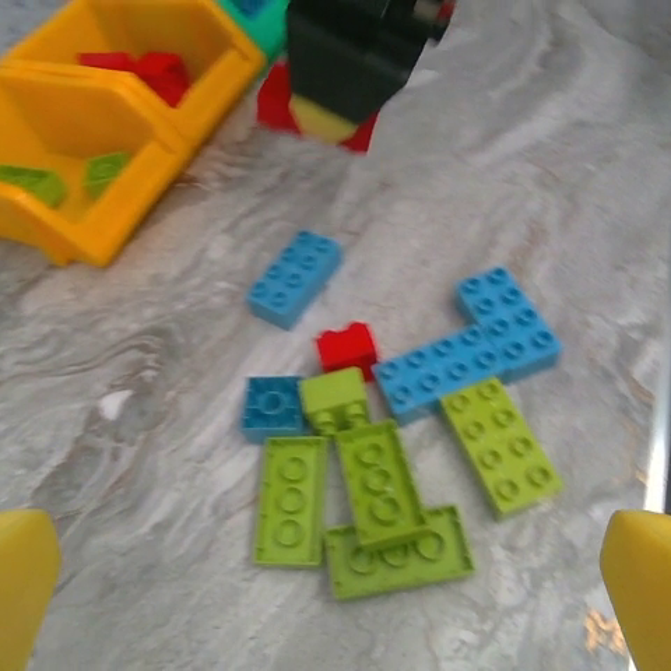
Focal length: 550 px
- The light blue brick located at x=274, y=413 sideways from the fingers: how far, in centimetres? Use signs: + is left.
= +2.7
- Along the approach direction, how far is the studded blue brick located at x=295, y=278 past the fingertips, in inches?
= 10.0
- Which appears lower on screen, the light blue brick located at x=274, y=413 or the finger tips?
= the finger tips
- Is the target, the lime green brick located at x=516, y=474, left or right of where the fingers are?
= right
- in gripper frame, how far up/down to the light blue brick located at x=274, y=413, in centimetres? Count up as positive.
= -8.9
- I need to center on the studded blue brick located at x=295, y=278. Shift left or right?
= left
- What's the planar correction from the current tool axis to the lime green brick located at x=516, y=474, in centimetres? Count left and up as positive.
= [-8.8, -9.6]
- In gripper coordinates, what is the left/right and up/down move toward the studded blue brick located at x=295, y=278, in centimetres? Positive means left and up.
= [+1.9, -4.3]
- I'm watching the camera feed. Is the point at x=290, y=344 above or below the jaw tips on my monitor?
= above
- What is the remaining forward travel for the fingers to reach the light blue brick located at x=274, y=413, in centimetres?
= 17.3
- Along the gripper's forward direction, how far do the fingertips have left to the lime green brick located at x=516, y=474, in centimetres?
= 13.4
